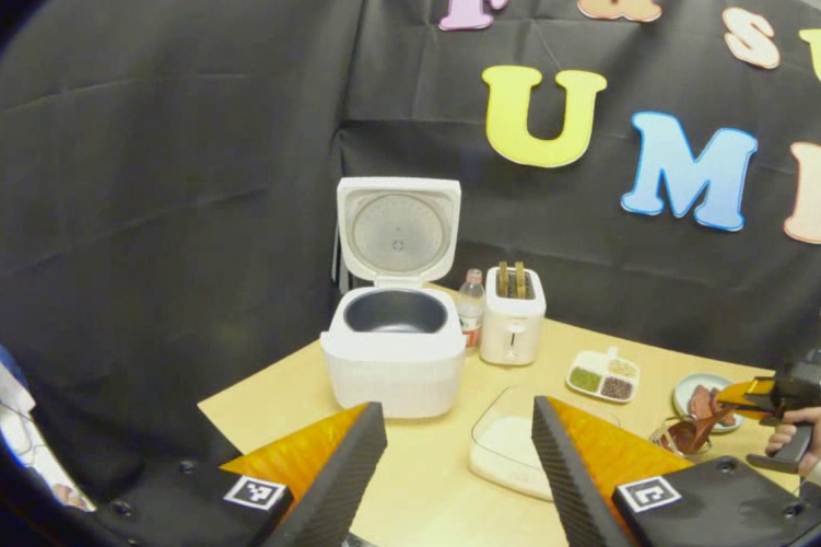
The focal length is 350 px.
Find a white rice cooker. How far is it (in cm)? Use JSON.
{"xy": [395, 356], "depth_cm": 53.3}
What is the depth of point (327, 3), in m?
0.91
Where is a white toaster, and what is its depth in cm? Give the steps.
Pixel: (512, 332)
Endpoints: (483, 311), (544, 318)
Size in pixels = sqrt((544 - 483)^2 + (318 - 311)^2) = 61 px
Physical size ≈ 13.7 cm
Depth = focal length * physical size / size in pixels = 350 * 13.7 / 61 = 78.6 cm
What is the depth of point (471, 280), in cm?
79.5
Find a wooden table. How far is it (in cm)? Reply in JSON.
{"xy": [417, 507], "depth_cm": 40.4}
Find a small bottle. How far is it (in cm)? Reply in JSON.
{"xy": [471, 310], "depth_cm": 79.4}
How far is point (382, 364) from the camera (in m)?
0.53
